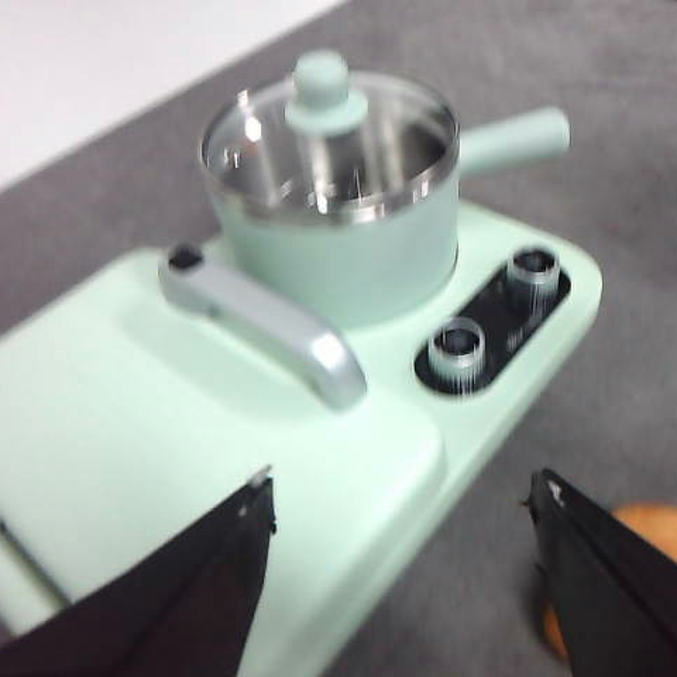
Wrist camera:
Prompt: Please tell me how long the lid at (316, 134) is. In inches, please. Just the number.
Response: 6.1

